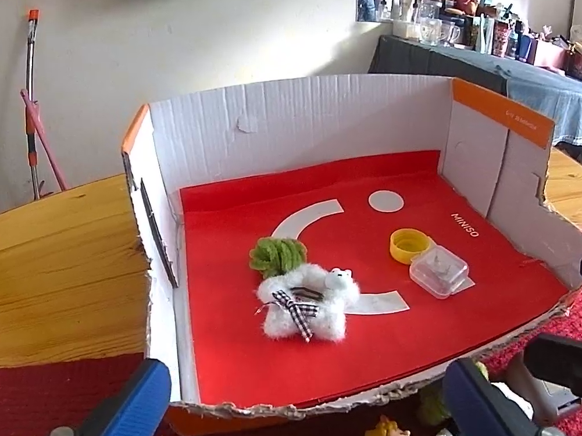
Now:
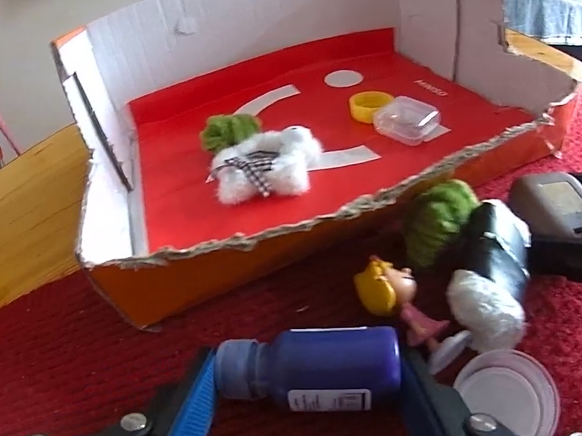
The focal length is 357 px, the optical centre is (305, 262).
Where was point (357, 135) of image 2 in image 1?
[393, 276]
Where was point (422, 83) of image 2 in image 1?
[457, 218]
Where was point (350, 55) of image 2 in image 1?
[396, 173]
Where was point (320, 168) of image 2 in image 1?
[356, 312]
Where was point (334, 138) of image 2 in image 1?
[371, 277]
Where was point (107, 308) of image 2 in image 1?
hidden
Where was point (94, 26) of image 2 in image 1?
[157, 107]
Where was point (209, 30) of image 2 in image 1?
[268, 132]
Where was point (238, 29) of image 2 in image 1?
[295, 136]
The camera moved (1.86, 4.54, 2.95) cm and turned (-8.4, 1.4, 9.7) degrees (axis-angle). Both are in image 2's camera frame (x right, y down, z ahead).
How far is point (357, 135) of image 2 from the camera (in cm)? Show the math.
In image 1: (393, 276)
Lens distortion: too large to triangulate
Estimated depth ≈ 21.5 cm
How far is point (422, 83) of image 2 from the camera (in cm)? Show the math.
In image 1: (457, 218)
Lens distortion: too large to triangulate
Estimated depth ≈ 25.9 cm
